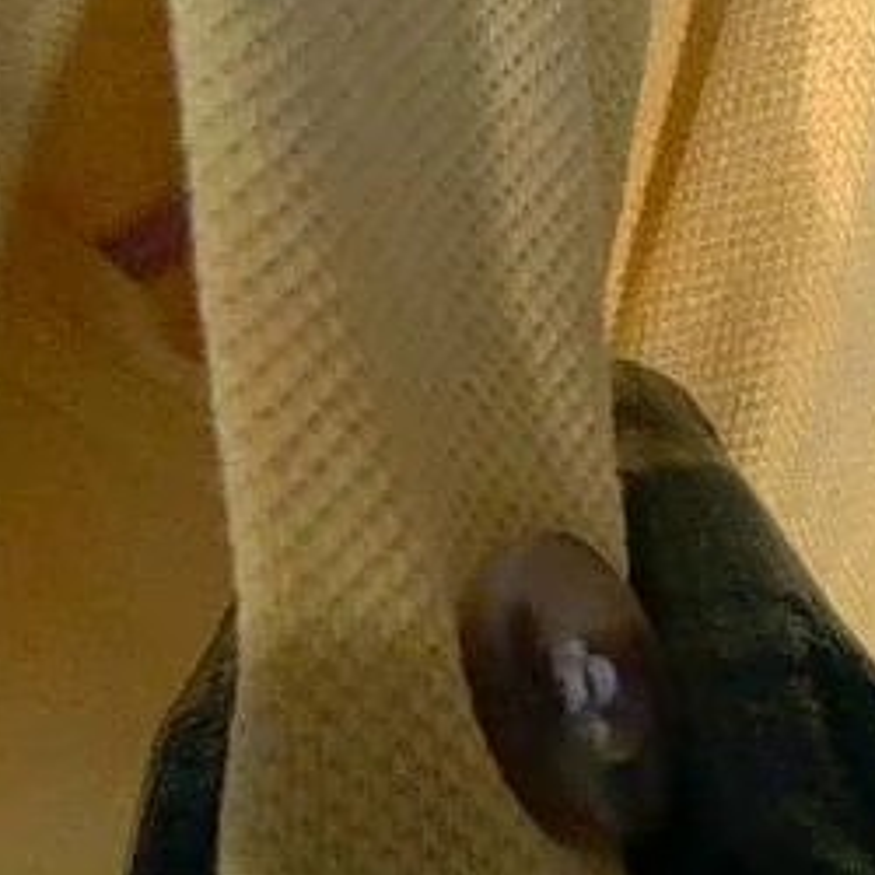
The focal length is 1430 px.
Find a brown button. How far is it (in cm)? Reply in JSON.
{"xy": [561, 659], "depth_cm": 6.1}
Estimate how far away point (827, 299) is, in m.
0.104
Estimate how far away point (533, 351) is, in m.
0.066
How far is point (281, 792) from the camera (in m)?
0.058
